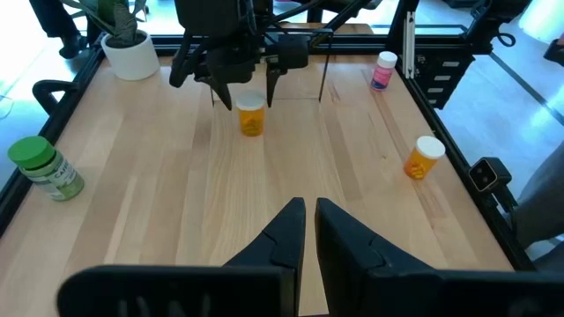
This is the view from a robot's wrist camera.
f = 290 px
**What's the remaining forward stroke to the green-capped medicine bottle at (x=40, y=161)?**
25.5 centimeters.

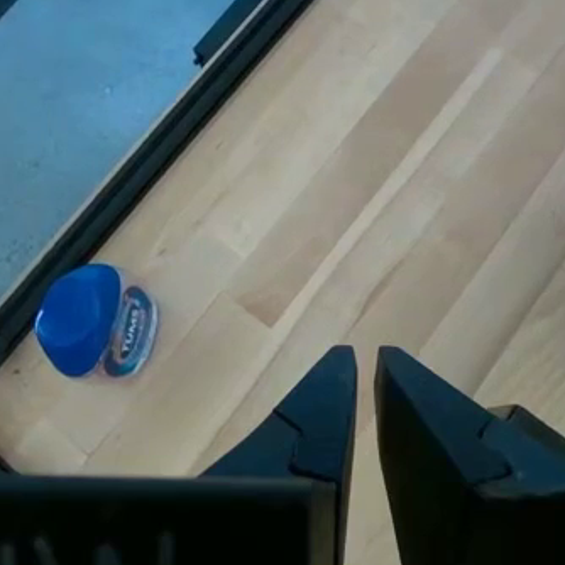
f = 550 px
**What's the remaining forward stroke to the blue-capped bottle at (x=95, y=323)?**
19.3 centimeters.

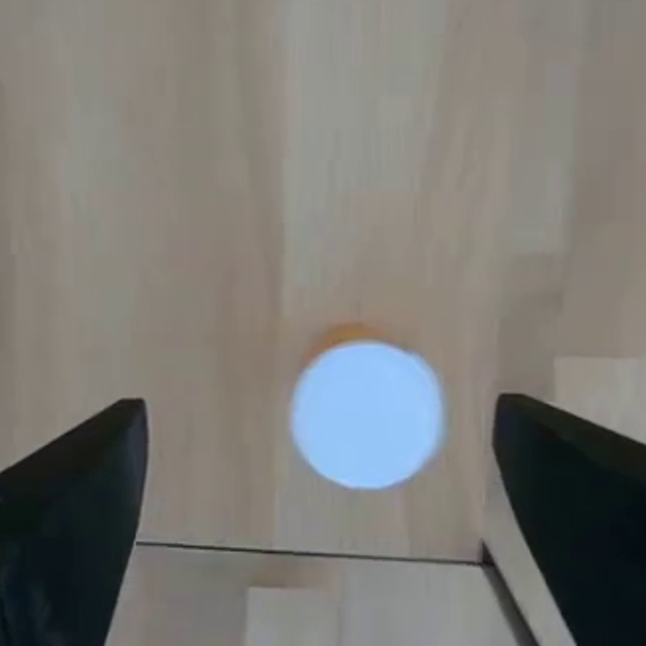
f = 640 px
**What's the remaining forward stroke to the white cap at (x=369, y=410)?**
7.7 centimeters.

